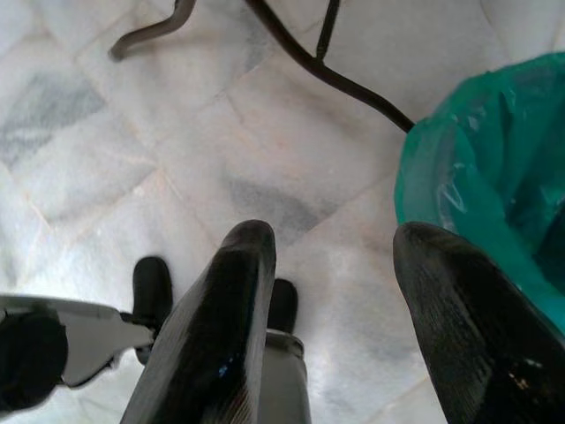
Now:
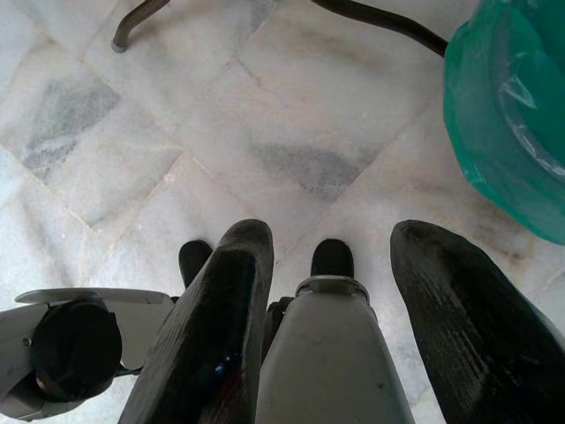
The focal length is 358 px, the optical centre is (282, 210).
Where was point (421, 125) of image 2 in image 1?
[380, 190]
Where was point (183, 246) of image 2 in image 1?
[140, 259]
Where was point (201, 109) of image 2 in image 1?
[183, 133]
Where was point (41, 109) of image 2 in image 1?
[22, 96]
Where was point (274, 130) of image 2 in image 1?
[248, 167]
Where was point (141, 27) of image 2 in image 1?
[141, 44]
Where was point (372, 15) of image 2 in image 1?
[352, 88]
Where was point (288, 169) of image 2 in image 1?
[253, 205]
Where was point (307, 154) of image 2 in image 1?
[274, 195]
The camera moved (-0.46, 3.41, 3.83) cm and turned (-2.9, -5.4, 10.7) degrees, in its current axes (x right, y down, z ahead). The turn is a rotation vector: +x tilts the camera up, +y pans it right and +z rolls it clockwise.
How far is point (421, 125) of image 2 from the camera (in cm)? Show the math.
In image 1: (380, 190)
Lens distortion: small
Corrected for the turn = (380, 190) rotated by (2.9, 5.4, -10.7) degrees = (410, 149)
Parallax in y = 149 − 125 = 24 px
Pixels from centre = 149 − 210 = -61 px
Depth = (focal length × move down − pixels from centre × move ahead) / parallax = (358 × 3.41 − (-61) × 3.83) / 24 = (1220.78 − (-233.63)) / 24 = 1454.41 / 24 = 60.6 cm
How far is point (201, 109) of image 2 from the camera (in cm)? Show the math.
In image 1: (183, 133)
Lens distortion: small
Corrected for the turn = (183, 133) rotated by (2.9, 5.4, -10.7) degrees = (203, 132)
Parallax in y = 132 − 109 = 23 px
Pixels from centre = 132 − 210 = -78 px
Depth = (focal length × move down − pixels from centre × move ahead) / parallax = (358 × 3.41 − (-78) × 3.83) / 23 = (1220.78 − (-298.74)) / 23 = 1519.52 / 23 = 66.1 cm
